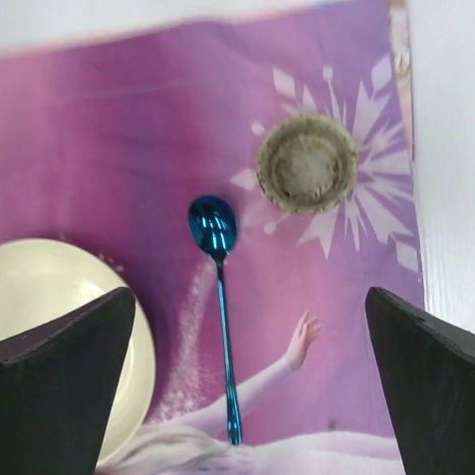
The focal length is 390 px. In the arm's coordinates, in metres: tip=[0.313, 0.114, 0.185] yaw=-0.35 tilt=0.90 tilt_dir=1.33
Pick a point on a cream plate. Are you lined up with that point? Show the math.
Cream plate: at (25, 283)
Going straight down, the gripper lands at: (281, 272)
Error right in the picture ≈ -0.220 m
Error up in the picture ≈ -0.011 m
Picture right, in the arm's axes = (cos(yaw), sin(yaw)) = (cos(-0.35), sin(-0.35)) = (0.939, -0.343)
Picture up, in the arm's axes = (-sin(yaw), cos(yaw)) = (0.343, 0.939)
Move = error right × picture right + error up × picture up = -0.220 × (0.939, -0.343) + (-0.011) × (0.343, 0.939) = (-0.210, 0.065) m
Goal = tip + move = (0.313, 0.114) + (-0.210, 0.065) = (0.103, 0.179) m
Length of the move = √((-0.210)² + 0.065²) = 0.220 m
Lined up (within 0.02 m)? 0.220 ≥ 0.02, so no
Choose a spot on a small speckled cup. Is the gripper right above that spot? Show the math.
Small speckled cup: at (309, 154)
Going straight down, the gripper lands at: (281, 272)
Error right in the picture ≈ 0.022 m
Error up in the picture ≈ 0.092 m
Picture right, in the arm's axes = (cos(yaw), sin(yaw)) = (cos(-0.35), sin(-0.35)) = (0.939, -0.343)
Picture up, in the arm's axes = (-sin(yaw), cos(yaw)) = (0.343, 0.939)
Move = error right × picture right + error up × picture up = 0.022 × (0.939, -0.343) + 0.092 × (0.343, 0.939) = (0.052, 0.079) m
Goal = tip + move = (0.313, 0.114) + (0.052, 0.079) = (0.365, 0.193) m
Length of the move = √(0.052² + 0.079²) = 0.095 m
Lined up (within 0.02 m)? 0.095 ≥ 0.02, so no
